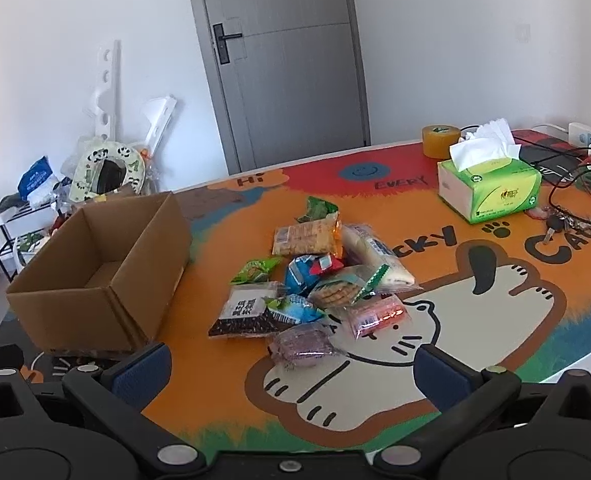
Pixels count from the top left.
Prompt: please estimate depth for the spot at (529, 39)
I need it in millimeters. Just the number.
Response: 755

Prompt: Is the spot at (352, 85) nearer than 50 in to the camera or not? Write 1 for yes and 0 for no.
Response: 0

